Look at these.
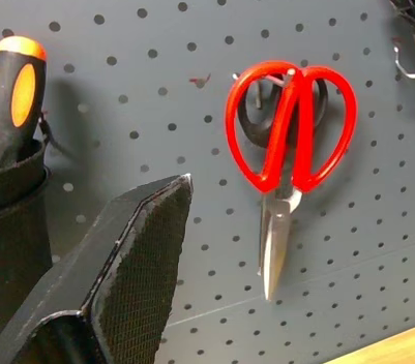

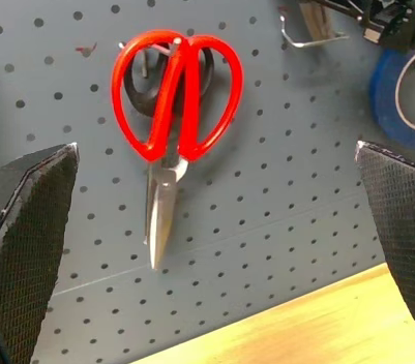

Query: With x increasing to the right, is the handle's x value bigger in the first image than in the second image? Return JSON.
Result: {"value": "yes"}
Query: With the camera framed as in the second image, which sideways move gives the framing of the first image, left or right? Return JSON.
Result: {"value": "left"}
